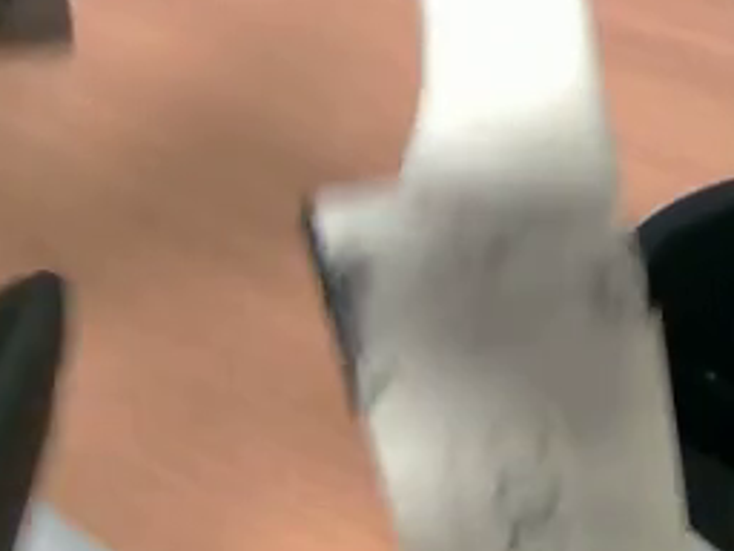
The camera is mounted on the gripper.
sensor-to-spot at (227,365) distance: 51.3 centimeters.
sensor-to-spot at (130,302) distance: 55.1 centimeters.
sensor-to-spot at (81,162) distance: 64.7 centimeters.
